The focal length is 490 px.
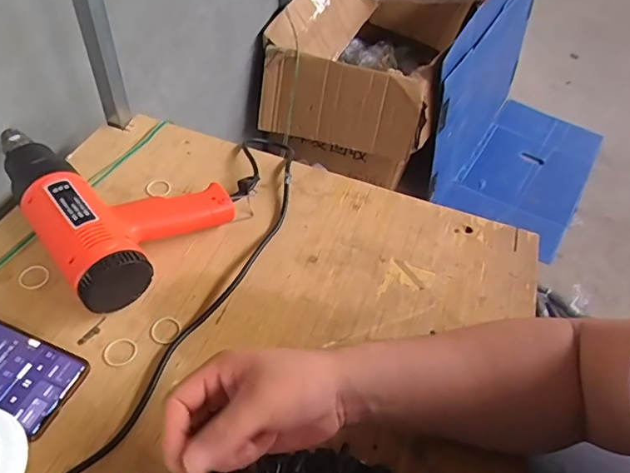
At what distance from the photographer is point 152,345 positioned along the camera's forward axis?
47.9 centimetres

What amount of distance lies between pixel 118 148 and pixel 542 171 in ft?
5.08

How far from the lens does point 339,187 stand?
63.8cm

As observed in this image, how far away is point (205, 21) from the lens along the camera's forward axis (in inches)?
40.70

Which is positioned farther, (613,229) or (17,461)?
(613,229)

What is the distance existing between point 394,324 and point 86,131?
54.9cm

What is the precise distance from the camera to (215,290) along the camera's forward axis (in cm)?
52.3

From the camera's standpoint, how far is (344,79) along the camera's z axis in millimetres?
1278

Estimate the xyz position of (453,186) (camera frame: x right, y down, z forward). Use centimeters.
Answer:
(50.4, -18.3, 177.3)

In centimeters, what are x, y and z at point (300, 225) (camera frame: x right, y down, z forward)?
(-1.8, -1.4, 59.4)

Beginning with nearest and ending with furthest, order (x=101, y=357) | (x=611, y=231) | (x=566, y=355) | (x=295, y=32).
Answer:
(x=566, y=355), (x=101, y=357), (x=295, y=32), (x=611, y=231)

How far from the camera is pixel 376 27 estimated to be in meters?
1.82

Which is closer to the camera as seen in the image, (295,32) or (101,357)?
(101,357)

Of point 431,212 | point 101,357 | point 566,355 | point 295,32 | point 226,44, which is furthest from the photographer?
point 295,32

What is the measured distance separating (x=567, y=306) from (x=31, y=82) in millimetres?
1321

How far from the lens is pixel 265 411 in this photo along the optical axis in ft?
1.11

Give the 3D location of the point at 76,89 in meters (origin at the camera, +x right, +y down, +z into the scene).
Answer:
(-0.345, -0.213, 0.709)

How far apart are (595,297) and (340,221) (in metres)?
1.10

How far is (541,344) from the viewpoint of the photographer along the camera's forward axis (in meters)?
0.41

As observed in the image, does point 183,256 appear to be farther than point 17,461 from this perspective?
Yes

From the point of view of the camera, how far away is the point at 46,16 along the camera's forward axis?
61.9cm

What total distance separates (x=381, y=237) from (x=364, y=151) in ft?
2.62

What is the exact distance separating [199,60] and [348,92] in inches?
16.37
